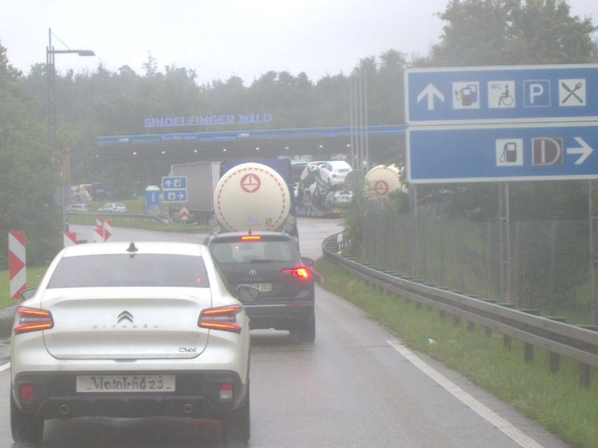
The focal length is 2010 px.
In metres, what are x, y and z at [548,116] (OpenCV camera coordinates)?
(5.64, -2.41, 45.86)

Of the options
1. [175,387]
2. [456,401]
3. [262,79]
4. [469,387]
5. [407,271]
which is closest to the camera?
[175,387]

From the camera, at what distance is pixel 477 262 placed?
1303 inches

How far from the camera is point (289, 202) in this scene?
54.5 meters

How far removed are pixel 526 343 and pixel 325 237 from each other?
1153 inches

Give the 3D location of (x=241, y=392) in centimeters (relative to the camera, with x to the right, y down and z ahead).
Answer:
(-40, 115, 1380)

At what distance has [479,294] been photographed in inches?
1234

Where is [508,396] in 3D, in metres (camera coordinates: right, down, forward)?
(2.06, 1.69, 19.85)

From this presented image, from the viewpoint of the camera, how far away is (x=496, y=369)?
22.5 metres

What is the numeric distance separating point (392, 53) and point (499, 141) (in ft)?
10.3

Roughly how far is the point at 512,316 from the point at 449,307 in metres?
11.0

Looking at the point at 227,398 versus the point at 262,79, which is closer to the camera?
the point at 227,398

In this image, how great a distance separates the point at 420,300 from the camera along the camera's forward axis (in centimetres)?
4019

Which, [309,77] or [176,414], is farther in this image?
[309,77]

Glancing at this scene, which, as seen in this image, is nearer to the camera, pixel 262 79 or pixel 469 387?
pixel 469 387

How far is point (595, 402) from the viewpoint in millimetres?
17514

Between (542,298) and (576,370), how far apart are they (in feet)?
14.8

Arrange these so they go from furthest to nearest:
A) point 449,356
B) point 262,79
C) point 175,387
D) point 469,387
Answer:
point 262,79 > point 449,356 > point 469,387 > point 175,387

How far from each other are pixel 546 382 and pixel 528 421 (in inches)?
114

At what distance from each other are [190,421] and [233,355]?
21.3 inches

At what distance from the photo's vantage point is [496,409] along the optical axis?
60.5 ft

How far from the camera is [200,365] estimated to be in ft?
44.9

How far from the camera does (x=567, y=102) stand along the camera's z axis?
1807 inches
